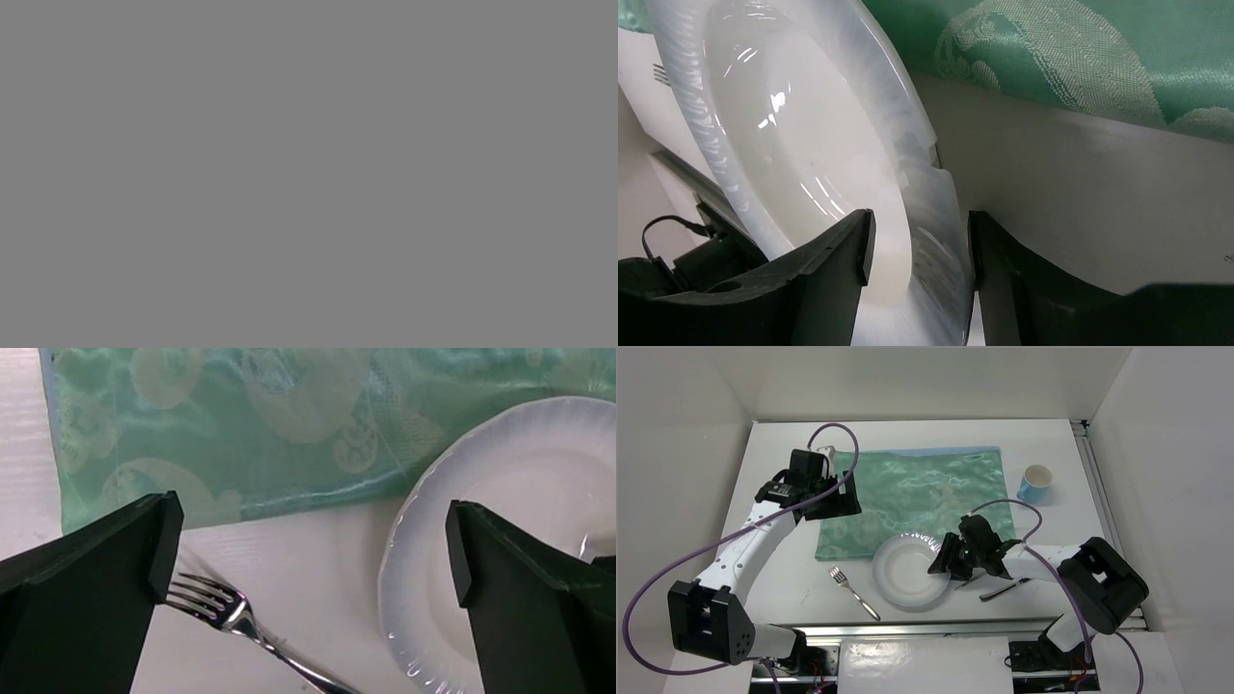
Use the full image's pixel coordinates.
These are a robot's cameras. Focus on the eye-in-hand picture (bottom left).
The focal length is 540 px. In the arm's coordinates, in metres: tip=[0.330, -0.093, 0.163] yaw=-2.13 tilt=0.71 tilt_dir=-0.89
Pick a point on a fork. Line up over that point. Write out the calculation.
Fork: at (271, 650)
Where the gripper would land: (250, 425)
Error right in the image ≈ 0.009 m
Error up in the image ≈ -0.143 m
Image right, in the arm's axes = (cos(yaw), sin(yaw)) = (cos(-2.13), sin(-2.13)) = (-0.531, -0.848)
Image up, in the arm's axes = (-sin(yaw), cos(yaw)) = (0.848, -0.531)
Move = error right × image right + error up × image up = 0.009 × (-0.531, -0.848) + (-0.143) × (0.848, -0.531) = (-0.126, 0.068) m
Target = tip + move = (0.330, -0.093) + (-0.126, 0.068) = (0.204, -0.025) m
Distance to move = √((-0.126)² + 0.068²) = 0.143 m
Lined up before moving (within 0.02 m)? 0.143 ≥ 0.02, so no
